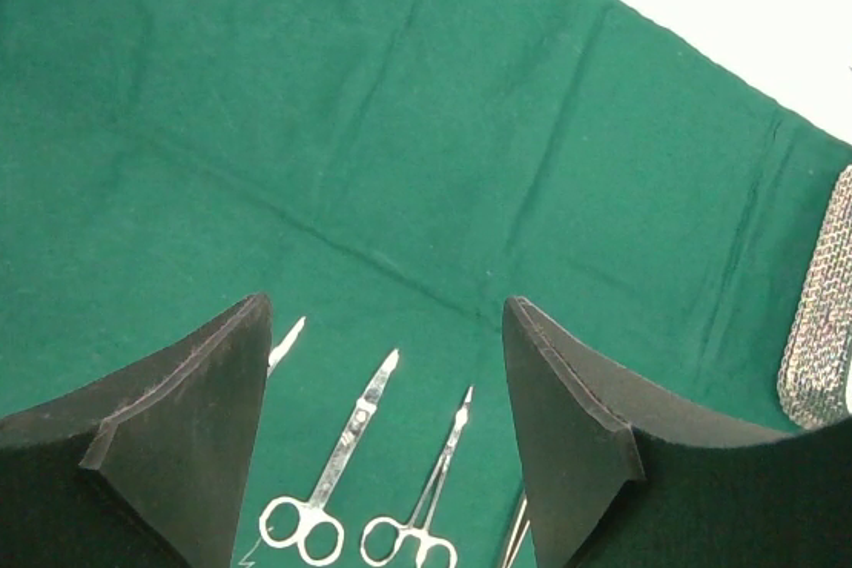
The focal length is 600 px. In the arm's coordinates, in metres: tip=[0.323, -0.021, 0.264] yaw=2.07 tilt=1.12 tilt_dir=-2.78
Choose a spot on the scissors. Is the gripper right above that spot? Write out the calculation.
Scissors: at (406, 530)
Spot straight below the gripper: (298, 350)
Offset right in the picture ≈ 0.071 m
Offset up in the picture ≈ -0.110 m
Picture right, in the arm's axes = (cos(yaw), sin(yaw)) = (cos(2.07), sin(2.07)) = (-0.479, 0.878)
Picture up, in the arm's axes = (-sin(yaw), cos(yaw)) = (-0.878, -0.479)
Move = offset right × picture right + offset up × picture up = 0.071 × (-0.479, 0.878) + (-0.110) × (-0.878, -0.479) = (0.063, 0.115) m
Goal = tip + move = (0.323, -0.021) + (0.063, 0.115) = (0.386, 0.094) m
Distance to move = √(0.063² + 0.115²) = 0.131 m
Lined up (within 0.02 m)? 0.131 ≥ 0.02, so no
